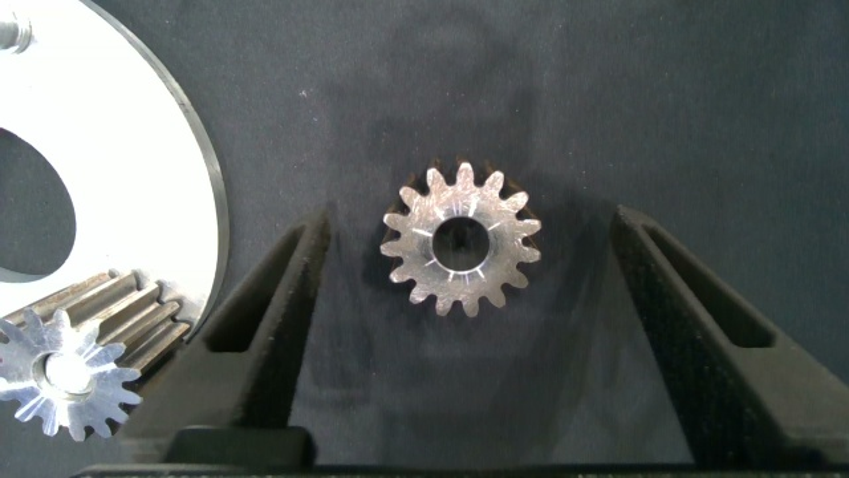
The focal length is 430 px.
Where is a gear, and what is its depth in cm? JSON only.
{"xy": [460, 250], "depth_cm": 13.1}
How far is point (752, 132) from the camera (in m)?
0.124
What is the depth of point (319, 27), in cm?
12.0
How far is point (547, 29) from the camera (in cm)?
11.8
